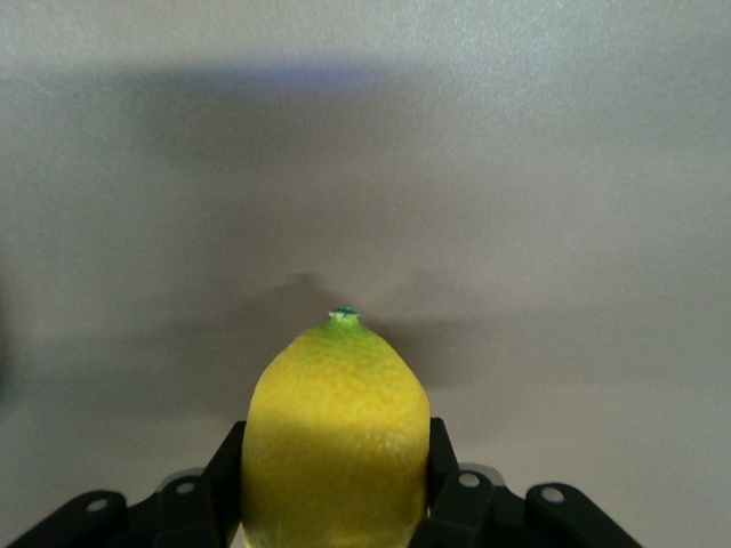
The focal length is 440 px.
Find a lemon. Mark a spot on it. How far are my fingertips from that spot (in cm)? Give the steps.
Where the fingertips would meet: pixel (339, 436), depth: about 16.4 cm
Lemon: pixel (336, 445), depth: about 11.5 cm
Ahead = object depth - fingertip depth = 11.5 - 16.4 = -4.9 cm
Right of the fingertips: about 0.2 cm
Down from the fingertips: about -1.5 cm
Total distance = sqrt(ahead^2 + right^2 + down^2) = sqrt((-4.9)^2 + 0.2^2 + (-1.5)^2) = 5.1 cm
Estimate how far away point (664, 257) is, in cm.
17.5
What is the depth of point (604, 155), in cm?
15.8
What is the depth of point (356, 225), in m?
0.170
